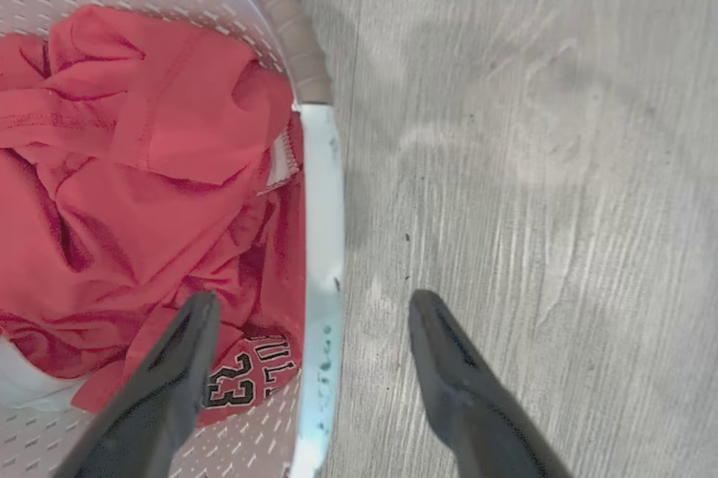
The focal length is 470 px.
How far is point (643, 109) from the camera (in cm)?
26.9
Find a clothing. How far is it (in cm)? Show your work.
Pixel: (82, 188)
Endpoints: (70, 393), (105, 9)
Span in the image = √((105 − 70)² + (393 − 9)²) = 386 px
Physical span ≈ 21.1 cm
Distance from the camera = focal length × physical span ÷ span in the image = 470 × 21.1 ÷ 386 = 25.7 cm
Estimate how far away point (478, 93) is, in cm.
28.1
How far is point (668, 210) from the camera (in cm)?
27.3
